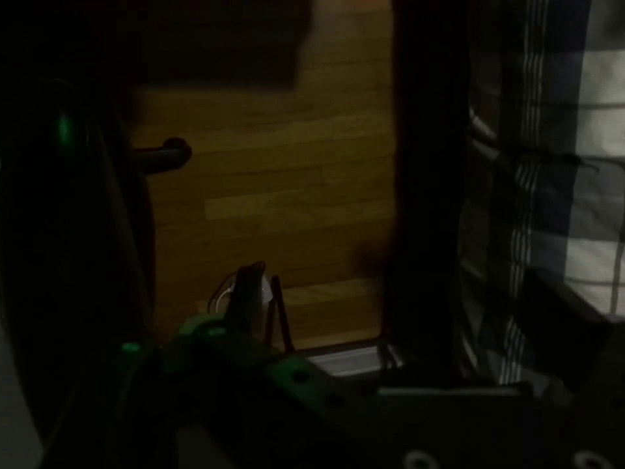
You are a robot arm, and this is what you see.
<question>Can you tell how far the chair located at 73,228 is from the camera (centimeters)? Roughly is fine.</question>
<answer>Depth: 34 centimeters.</answer>
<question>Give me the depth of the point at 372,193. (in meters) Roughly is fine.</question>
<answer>About 1.35 meters.</answer>
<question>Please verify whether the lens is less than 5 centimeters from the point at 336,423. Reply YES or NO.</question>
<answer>NO.</answer>
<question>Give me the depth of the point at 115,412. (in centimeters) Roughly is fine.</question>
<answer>About 9 centimeters from the camera.</answer>
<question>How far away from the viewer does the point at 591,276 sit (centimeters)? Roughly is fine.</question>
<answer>Maybe 81 centimeters.</answer>
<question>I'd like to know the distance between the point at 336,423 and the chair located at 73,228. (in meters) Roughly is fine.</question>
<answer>Roughly 0.32 meters.</answer>
